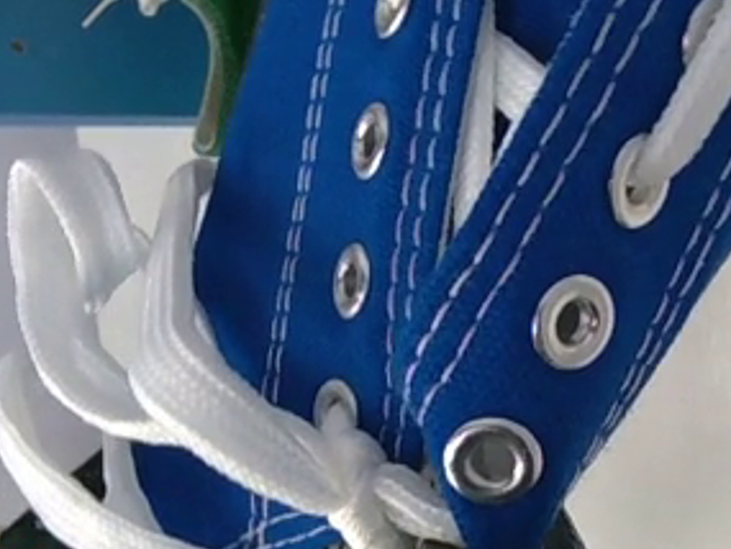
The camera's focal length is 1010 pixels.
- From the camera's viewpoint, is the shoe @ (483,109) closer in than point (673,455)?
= yes
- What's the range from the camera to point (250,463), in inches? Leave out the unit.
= 5.1
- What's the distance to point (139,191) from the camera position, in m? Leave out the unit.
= 0.787
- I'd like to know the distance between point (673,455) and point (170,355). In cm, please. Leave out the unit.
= 28.0
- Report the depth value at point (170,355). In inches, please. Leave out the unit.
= 5.5
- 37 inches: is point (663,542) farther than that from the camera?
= no
